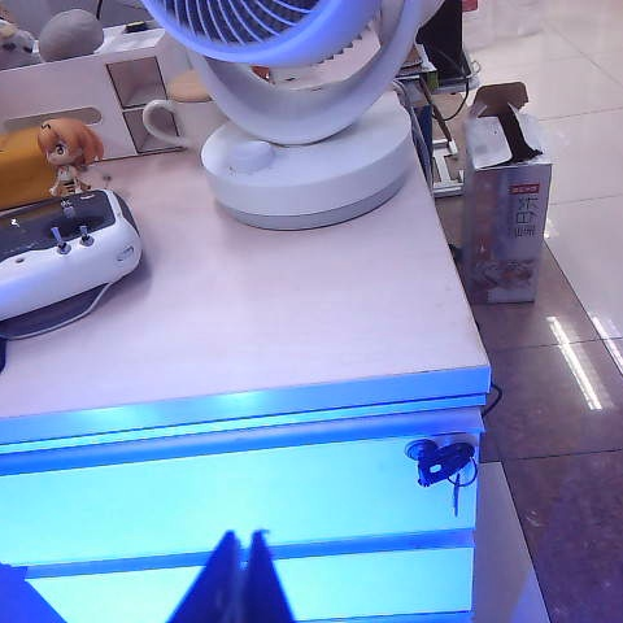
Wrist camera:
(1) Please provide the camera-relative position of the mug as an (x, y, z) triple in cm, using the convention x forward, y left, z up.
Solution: (64.7, 10.7, 20.7)
